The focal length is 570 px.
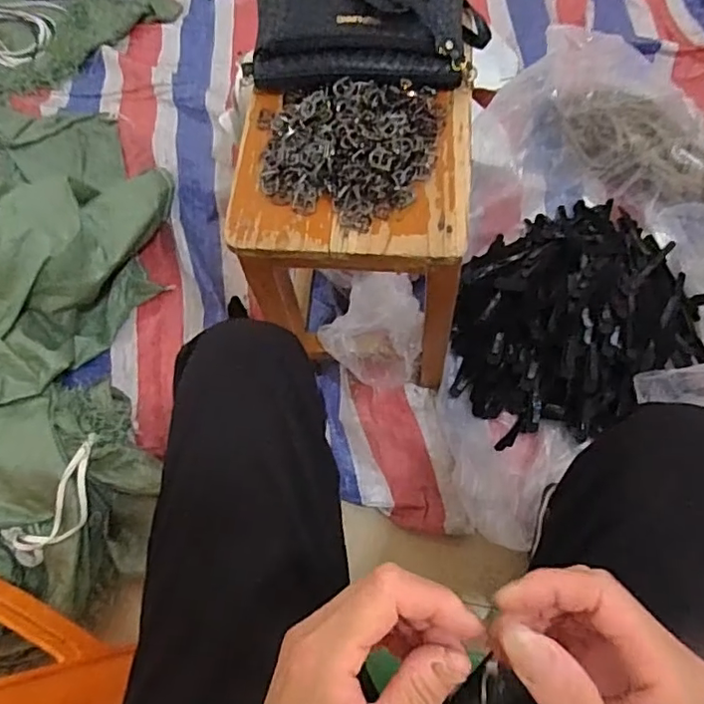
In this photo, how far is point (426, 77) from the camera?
556 mm

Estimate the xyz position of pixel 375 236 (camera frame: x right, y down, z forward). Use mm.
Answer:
(22, -105, 514)

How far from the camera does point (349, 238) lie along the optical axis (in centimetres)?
51.5

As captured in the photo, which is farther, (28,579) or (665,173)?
(665,173)

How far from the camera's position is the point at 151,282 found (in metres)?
0.96

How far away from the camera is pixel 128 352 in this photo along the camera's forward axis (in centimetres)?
91.8

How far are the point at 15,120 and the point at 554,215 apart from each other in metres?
1.02

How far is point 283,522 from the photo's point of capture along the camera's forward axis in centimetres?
39.9

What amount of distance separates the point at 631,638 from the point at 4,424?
0.78 meters

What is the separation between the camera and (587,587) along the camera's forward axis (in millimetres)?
231

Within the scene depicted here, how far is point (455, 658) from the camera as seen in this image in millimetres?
234

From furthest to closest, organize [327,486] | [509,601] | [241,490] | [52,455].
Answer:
[52,455]
[327,486]
[241,490]
[509,601]

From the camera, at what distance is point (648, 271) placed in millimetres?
828

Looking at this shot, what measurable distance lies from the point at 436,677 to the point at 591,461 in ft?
0.80

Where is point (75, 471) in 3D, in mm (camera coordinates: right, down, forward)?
(-357, 154, 732)

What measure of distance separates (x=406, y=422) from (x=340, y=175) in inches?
16.50

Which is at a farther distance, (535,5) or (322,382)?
(535,5)

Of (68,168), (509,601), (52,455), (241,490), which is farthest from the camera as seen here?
(68,168)

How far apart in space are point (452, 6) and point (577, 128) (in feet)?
1.63

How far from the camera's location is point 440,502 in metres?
0.79

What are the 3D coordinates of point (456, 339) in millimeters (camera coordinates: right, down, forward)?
(163, -20, 883)

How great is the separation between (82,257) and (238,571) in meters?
0.61

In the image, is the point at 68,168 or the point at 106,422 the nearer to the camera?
the point at 106,422
